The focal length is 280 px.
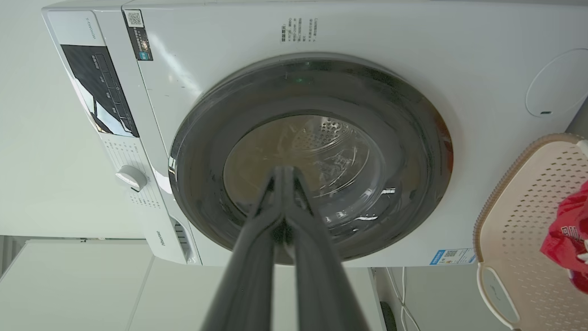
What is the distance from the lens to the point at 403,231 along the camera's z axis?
58.5 centimetres

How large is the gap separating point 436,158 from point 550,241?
251 millimetres

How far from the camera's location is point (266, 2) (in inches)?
13.35

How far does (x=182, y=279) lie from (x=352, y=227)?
142.1cm

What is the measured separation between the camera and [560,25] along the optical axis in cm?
37.4

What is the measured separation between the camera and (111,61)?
379mm

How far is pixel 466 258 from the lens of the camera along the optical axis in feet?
2.374

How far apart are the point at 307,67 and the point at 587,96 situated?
46.3cm

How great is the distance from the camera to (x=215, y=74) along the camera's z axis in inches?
15.46

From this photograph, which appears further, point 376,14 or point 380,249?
point 380,249

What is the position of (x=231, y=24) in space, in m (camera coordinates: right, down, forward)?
(-0.081, -0.182, 0.352)

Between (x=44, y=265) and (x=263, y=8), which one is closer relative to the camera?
(x=263, y=8)

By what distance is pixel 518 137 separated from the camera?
49.0 centimetres

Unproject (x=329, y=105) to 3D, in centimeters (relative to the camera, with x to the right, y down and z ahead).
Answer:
(5.1, -8.7, 40.5)

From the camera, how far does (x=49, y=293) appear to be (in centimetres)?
163.0

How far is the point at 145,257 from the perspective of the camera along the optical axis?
1803 millimetres

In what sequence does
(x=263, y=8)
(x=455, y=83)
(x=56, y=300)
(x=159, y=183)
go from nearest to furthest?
(x=263, y=8) → (x=455, y=83) → (x=159, y=183) → (x=56, y=300)

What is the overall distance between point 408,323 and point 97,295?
5.623 ft

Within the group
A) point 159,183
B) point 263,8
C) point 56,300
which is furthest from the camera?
point 56,300

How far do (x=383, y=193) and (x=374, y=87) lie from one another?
243 mm

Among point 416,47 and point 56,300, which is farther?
point 56,300

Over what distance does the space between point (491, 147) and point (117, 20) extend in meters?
0.615

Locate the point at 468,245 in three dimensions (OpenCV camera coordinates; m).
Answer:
(0.416, 0.192, 0.687)
